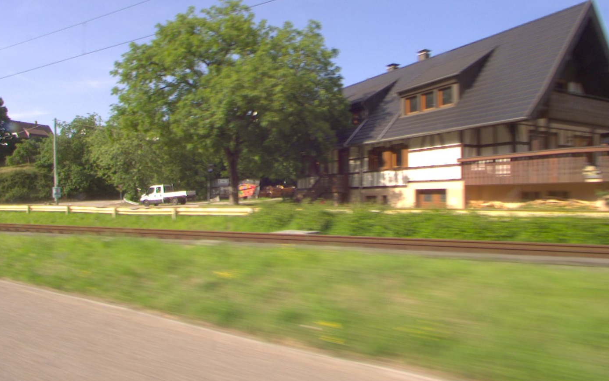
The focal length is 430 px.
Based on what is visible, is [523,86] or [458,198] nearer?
[523,86]

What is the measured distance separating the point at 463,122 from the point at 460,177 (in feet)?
8.15

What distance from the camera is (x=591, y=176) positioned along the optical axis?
16.6m

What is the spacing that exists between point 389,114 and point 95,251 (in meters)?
22.0

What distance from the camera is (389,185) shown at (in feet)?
81.9

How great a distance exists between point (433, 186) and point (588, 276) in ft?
58.9

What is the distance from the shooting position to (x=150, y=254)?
21.7 ft

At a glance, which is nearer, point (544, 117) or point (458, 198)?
point (544, 117)

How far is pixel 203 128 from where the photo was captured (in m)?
23.3

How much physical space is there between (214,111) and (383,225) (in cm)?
1392

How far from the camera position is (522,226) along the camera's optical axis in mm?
11656

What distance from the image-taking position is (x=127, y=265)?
20.2ft

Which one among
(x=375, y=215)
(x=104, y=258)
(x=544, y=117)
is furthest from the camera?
(x=544, y=117)

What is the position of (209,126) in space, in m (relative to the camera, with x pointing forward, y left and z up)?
(23.27, 5.21, 3.39)

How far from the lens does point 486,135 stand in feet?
69.8

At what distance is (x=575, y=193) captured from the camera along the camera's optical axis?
1800cm

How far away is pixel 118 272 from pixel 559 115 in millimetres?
19180

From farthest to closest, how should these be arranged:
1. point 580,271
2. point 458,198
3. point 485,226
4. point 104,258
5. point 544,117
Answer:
point 458,198 > point 544,117 > point 485,226 > point 104,258 > point 580,271

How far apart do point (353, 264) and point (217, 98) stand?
16.8m

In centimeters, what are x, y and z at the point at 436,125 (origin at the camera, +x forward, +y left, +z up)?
(2166, -644, 306)

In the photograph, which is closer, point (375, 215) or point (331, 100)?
point (375, 215)

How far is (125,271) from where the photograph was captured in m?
5.91

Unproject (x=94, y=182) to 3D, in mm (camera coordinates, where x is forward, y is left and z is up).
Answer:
(74477, 37283, 1417)
